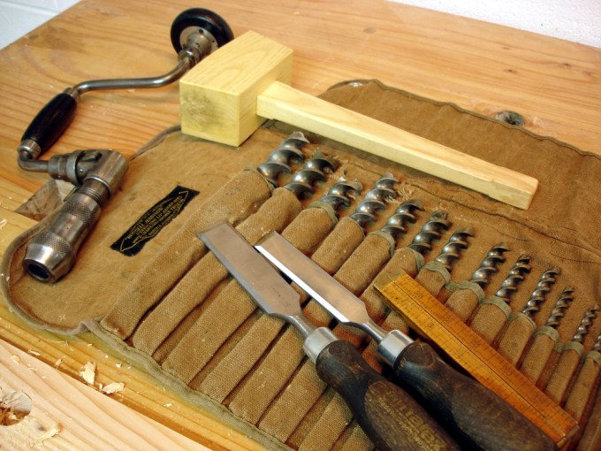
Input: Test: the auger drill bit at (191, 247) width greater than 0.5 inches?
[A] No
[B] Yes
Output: B
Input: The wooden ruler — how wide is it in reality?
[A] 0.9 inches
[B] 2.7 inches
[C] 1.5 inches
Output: A
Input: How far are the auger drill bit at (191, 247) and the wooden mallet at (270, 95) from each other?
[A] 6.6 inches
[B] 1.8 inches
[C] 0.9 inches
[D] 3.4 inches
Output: A
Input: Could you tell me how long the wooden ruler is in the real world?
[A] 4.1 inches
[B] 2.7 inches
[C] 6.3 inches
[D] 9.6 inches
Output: C
